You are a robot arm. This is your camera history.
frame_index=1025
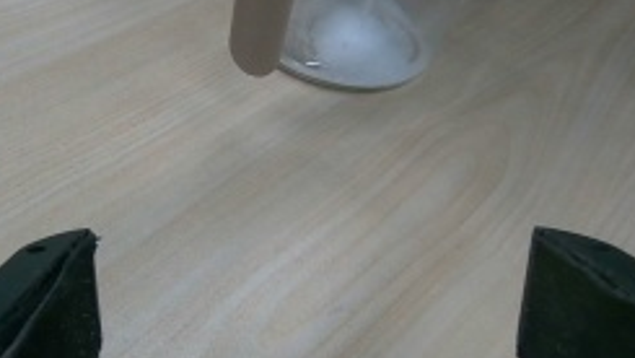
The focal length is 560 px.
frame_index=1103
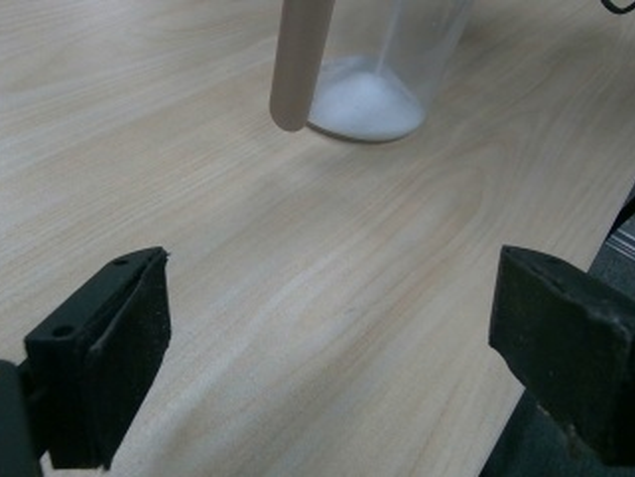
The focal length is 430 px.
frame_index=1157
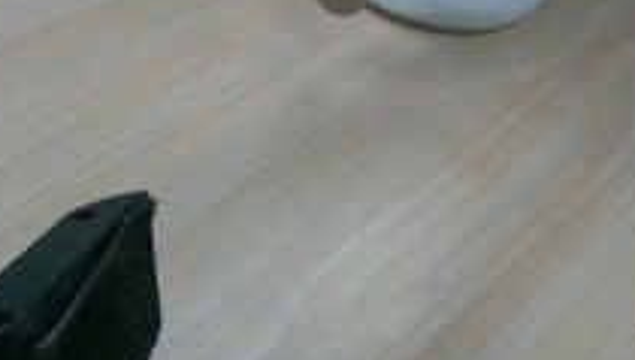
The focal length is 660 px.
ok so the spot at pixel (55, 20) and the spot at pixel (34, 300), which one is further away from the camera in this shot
The spot at pixel (55, 20).
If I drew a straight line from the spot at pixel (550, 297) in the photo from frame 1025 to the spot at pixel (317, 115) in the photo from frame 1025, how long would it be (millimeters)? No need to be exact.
128 millimetres.
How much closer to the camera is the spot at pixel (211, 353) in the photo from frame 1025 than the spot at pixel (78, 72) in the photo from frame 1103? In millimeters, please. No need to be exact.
78 millimetres.
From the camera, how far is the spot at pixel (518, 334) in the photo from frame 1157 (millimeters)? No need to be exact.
145 millimetres.
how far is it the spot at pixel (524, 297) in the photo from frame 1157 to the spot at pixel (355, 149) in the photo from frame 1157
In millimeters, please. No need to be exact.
58 millimetres.
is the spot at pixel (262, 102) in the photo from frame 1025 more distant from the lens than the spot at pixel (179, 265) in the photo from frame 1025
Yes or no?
Yes.
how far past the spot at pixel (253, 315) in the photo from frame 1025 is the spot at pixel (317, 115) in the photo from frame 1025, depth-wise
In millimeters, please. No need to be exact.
60 millimetres.
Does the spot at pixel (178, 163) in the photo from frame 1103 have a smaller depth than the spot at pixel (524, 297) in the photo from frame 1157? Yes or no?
No.
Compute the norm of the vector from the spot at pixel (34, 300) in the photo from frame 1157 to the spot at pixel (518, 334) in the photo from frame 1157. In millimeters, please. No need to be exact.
109 millimetres.
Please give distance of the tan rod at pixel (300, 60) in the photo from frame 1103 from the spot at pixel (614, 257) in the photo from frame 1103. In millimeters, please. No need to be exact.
1326 millimetres.
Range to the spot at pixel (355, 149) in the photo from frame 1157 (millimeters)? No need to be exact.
175 millimetres.
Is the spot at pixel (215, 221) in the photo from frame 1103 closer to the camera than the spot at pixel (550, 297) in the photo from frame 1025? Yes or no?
No.
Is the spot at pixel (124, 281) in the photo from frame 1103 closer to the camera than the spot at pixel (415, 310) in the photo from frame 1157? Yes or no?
Yes.
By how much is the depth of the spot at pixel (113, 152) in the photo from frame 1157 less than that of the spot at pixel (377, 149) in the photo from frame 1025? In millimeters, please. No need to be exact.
31 millimetres.
